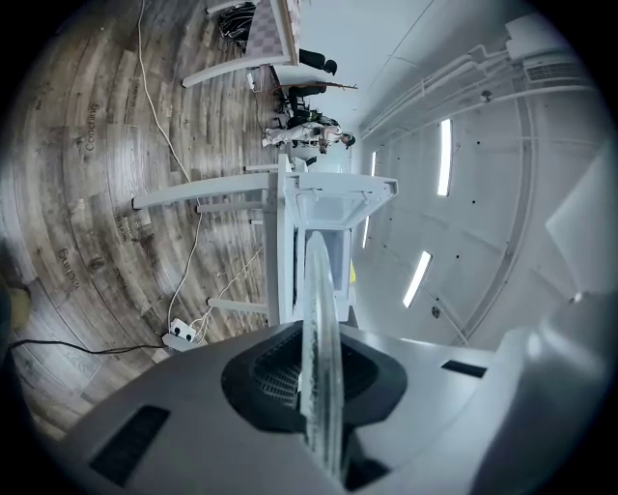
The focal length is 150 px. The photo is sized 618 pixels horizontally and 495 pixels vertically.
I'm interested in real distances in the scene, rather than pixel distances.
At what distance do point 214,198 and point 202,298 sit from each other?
842mm

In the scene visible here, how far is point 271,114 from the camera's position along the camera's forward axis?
237.4cm

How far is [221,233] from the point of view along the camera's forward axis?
125.4cm

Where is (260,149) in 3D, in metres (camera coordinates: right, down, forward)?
(-0.825, -1.619, 2.052)

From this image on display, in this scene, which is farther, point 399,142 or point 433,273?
point 399,142

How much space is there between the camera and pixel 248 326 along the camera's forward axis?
1789 mm

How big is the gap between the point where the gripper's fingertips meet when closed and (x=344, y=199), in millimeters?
289

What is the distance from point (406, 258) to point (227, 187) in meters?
4.411

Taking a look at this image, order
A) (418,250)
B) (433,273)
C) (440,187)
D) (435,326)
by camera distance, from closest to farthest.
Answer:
(440,187) < (435,326) < (433,273) < (418,250)

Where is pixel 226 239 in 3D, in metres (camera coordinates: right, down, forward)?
(-0.849, -0.088, 1.349)

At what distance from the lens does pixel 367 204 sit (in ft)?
1.124

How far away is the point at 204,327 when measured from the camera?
36.51 inches

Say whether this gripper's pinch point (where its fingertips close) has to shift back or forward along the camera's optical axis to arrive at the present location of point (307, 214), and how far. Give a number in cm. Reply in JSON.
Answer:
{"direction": "forward", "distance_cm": 37.8}

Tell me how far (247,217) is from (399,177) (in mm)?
4517

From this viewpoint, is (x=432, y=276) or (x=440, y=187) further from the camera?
(x=432, y=276)

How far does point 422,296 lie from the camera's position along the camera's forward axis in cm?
275.4

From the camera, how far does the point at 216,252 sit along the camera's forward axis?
3.876 ft

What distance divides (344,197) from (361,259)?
5675mm

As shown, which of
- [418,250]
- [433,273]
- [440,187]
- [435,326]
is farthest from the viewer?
[418,250]

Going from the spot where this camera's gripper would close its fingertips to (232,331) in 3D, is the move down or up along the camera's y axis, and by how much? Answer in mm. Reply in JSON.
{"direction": "down", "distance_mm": 858}

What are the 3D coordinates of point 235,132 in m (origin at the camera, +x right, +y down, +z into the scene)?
(-0.826, -1.262, 1.244)

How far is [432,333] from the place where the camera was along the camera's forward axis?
2.240m

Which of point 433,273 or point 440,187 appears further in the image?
point 433,273

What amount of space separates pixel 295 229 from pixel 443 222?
339.2 centimetres

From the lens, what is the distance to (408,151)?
3250 mm

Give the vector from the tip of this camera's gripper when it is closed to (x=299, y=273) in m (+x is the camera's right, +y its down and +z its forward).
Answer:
(-0.056, 0.059, 0.531)

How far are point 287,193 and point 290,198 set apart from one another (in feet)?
0.104
